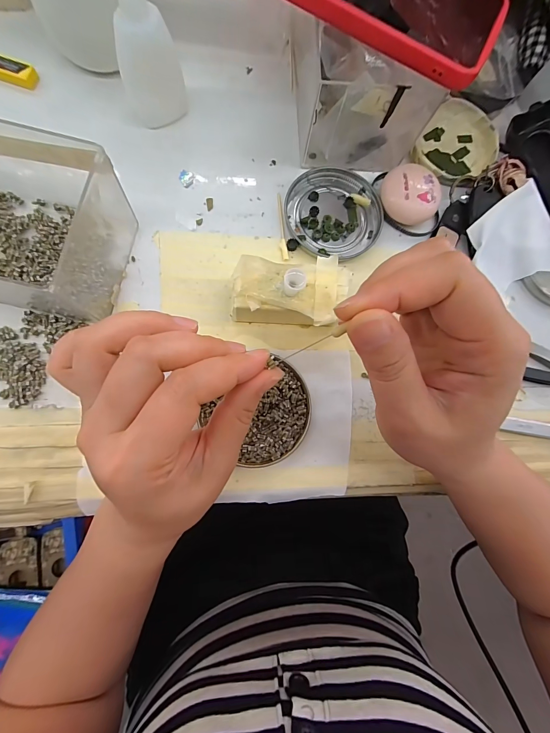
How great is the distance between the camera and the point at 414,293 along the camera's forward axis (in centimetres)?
11.3

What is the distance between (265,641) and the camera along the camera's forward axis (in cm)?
25.7

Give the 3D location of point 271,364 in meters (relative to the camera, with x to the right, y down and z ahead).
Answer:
(-0.002, -0.001, 0.150)

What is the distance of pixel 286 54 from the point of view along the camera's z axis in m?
0.277

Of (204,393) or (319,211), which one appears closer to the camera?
(204,393)

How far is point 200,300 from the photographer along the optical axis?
9.40 inches

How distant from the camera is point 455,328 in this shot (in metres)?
0.120

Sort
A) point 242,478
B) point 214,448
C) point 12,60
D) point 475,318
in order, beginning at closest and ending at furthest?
1. point 475,318
2. point 214,448
3. point 242,478
4. point 12,60

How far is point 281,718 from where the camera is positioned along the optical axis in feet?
0.569

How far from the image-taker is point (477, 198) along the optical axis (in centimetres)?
25.5

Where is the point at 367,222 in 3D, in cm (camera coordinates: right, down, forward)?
(7.8, -12.1, 26.2)

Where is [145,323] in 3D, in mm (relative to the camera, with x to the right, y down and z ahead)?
(-56, -19, 135)

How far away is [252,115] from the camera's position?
0.269m

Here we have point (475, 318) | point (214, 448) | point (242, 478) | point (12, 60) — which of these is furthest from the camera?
point (12, 60)

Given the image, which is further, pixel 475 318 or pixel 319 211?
pixel 319 211

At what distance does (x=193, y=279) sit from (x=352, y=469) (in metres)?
0.187

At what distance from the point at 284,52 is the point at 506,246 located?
0.842 feet

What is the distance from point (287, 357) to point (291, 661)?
0.203 metres

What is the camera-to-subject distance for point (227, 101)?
0.883 ft

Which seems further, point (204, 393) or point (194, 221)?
point (194, 221)

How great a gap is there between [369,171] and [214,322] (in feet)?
0.625

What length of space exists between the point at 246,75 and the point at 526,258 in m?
0.287

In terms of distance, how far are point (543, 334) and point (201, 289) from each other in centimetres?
28.7
